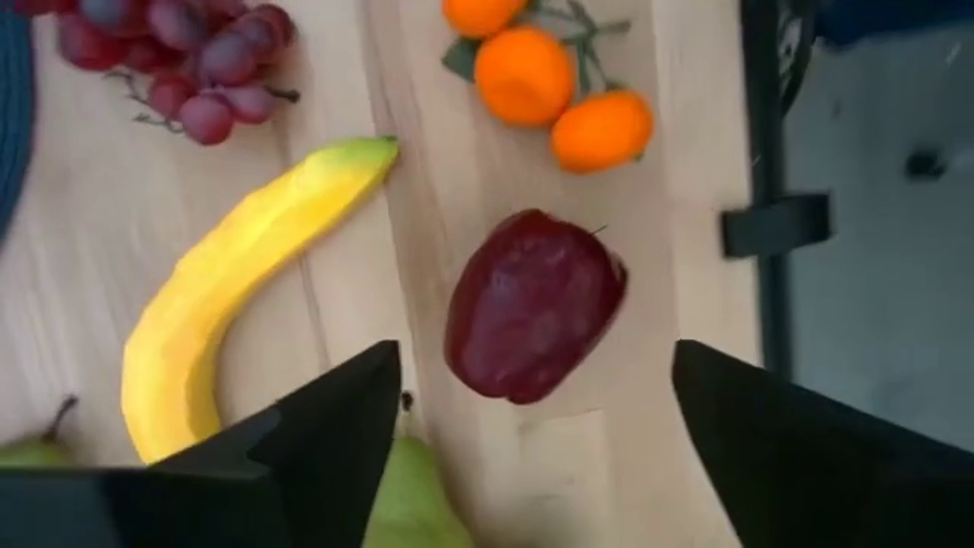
**Question:** Which of the image's two halves, right or left, should you print if you want the banana seen at (210, 293) out of the print?
Options: left | right
**Answer:** right

**Question:** The arm must reach the banana seen at (210, 293), starting from the dark red apple seen at (533, 306); which direction across the image is that, left or right?
Options: left | right
**Answer:** left

